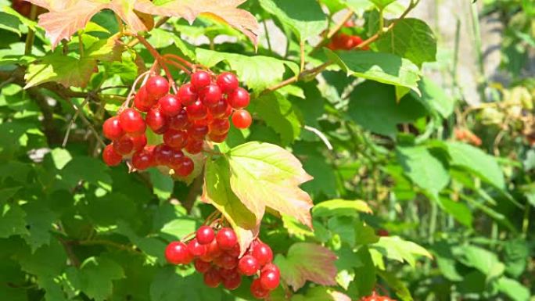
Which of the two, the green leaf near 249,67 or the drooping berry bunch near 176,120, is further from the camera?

the green leaf

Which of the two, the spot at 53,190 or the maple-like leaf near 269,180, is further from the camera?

the spot at 53,190

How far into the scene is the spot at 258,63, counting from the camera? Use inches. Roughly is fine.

21 in

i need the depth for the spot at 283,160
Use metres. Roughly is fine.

0.46 m

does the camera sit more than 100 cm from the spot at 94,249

no

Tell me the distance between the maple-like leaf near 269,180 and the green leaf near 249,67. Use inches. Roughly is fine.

3 in

